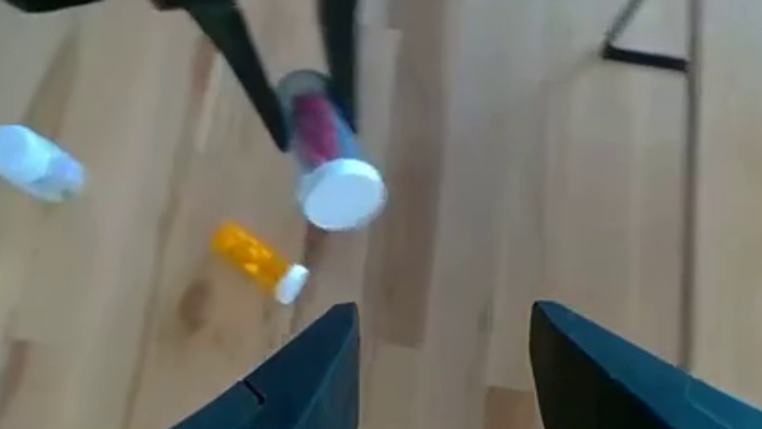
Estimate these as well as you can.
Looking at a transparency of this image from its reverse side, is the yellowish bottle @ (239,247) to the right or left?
right
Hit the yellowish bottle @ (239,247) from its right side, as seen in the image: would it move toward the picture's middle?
no
